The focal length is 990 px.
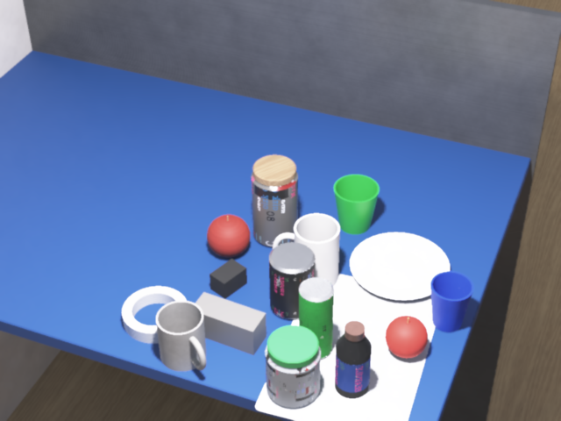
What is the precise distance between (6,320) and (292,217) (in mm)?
510

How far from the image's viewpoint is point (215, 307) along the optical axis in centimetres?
157.8

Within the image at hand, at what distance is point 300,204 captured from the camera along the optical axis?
1.86 m

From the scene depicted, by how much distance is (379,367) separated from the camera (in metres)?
1.55

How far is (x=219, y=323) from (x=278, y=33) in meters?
0.71

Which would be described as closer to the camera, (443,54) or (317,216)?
(317,216)

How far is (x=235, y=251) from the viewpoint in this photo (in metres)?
1.72

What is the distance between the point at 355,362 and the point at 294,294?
187 millimetres

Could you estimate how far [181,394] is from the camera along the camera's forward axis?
8.727 feet

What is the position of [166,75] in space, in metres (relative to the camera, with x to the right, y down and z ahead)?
(-0.251, -0.298, 2.201)

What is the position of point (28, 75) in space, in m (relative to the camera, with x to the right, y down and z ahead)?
(-0.564, -0.301, 2.224)

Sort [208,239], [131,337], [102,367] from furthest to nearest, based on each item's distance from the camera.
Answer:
[102,367] → [208,239] → [131,337]

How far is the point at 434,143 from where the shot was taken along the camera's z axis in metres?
2.01

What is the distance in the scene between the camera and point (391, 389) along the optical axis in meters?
1.51

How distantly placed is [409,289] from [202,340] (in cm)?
36.9

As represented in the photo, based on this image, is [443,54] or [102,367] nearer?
[443,54]

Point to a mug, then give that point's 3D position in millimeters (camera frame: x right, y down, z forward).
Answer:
(184, 345), at (-146, 204, 1509)

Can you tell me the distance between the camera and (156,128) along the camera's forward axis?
206.0 cm

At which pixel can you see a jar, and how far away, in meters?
[273, 198], 1.692 meters
